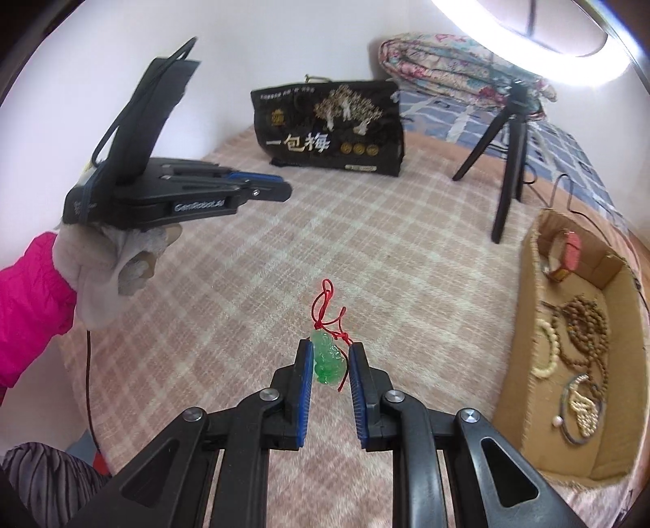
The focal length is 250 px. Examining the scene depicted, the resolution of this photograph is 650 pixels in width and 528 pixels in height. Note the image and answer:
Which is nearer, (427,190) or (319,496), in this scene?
(319,496)

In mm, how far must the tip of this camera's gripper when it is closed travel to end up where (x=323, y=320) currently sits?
86

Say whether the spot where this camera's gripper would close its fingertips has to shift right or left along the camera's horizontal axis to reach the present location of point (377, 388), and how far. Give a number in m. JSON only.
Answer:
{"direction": "right", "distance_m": 0.018}

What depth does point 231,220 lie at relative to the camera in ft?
1.039

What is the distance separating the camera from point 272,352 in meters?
0.204

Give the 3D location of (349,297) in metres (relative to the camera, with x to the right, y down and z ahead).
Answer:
(0.020, 0.013, 0.227)

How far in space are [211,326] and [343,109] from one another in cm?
31.8

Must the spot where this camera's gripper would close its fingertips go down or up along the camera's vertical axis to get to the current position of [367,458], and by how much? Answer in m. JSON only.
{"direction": "down", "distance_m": 0.090}

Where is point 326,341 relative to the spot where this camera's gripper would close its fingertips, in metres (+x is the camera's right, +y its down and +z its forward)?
(-0.001, -0.005, 0.001)

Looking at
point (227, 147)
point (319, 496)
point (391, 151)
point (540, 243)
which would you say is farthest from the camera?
point (227, 147)

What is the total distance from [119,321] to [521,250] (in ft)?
1.698

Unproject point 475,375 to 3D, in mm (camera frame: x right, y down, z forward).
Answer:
(121, 75, 167)

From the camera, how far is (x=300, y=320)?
0.719ft

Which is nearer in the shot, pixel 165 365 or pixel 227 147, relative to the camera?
pixel 165 365

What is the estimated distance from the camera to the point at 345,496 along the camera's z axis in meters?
0.129

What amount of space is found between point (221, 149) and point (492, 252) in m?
0.575

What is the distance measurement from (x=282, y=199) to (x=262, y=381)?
15.5cm

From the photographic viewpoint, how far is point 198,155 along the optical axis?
475 millimetres

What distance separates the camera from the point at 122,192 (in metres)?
0.095

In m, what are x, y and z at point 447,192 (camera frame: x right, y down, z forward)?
(0.170, -0.126, 0.307)

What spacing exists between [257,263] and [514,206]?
14.53 inches

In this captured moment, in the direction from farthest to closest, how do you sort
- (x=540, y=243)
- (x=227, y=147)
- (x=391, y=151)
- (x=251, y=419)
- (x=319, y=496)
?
(x=227, y=147), (x=391, y=151), (x=540, y=243), (x=319, y=496), (x=251, y=419)

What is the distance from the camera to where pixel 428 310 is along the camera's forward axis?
0.687 ft

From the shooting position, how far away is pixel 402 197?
0.307 meters

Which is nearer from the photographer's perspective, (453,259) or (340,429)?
(340,429)

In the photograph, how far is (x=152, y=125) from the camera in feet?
0.291

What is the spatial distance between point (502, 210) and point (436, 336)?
7.24 inches
